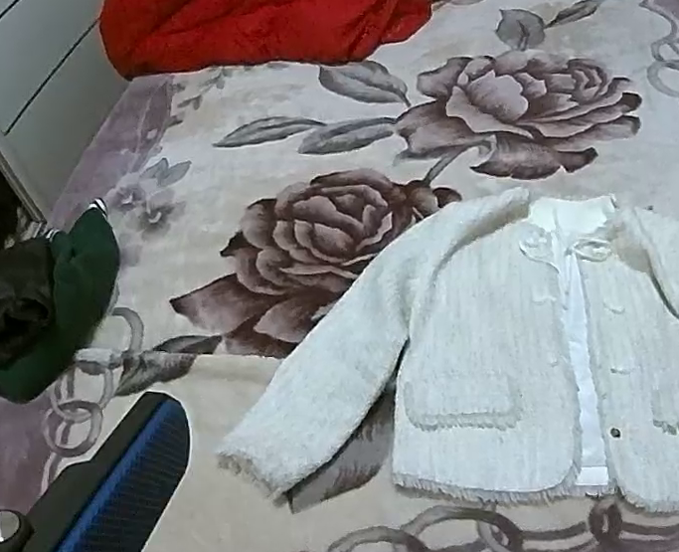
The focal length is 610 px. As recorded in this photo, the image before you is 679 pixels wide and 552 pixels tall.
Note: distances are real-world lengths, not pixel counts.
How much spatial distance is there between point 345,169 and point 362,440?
0.510 metres

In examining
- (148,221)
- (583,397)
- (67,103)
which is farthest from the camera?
(67,103)

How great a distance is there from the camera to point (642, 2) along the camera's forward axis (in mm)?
1284

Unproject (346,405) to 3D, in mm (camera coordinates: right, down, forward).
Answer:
(6, 171, 796)

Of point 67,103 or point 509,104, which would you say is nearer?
point 509,104

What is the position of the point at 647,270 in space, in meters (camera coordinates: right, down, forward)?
(0.459, -0.003, 0.830)

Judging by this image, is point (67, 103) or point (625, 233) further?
point (67, 103)

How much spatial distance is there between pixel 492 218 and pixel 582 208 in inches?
5.83

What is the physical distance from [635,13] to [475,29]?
415 millimetres

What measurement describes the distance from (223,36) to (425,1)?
497 mm

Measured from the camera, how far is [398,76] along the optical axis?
1229mm

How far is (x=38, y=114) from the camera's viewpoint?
1688 millimetres

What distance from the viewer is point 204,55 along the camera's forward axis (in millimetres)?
1360

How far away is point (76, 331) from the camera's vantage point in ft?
3.120

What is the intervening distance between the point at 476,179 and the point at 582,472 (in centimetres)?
54.1

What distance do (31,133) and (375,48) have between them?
3.657 ft

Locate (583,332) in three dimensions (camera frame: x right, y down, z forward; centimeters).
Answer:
(33.5, 8.3, 79.6)

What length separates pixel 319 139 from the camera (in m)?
1.144

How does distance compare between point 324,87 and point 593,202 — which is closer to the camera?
point 593,202

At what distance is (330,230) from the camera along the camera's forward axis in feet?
3.273

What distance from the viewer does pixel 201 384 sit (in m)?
0.871

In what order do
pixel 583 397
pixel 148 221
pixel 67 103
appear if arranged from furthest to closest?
pixel 67 103 → pixel 148 221 → pixel 583 397

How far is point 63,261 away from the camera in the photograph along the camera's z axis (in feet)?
3.225
